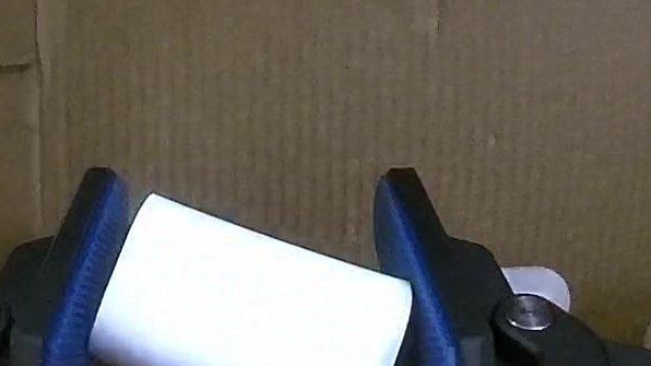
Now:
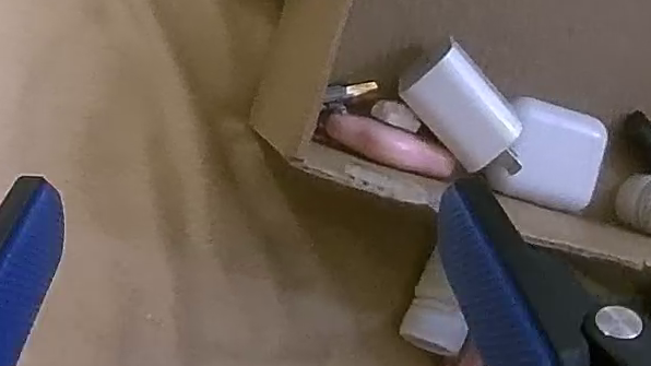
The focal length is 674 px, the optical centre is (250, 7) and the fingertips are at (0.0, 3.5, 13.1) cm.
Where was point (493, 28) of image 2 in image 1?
[347, 184]
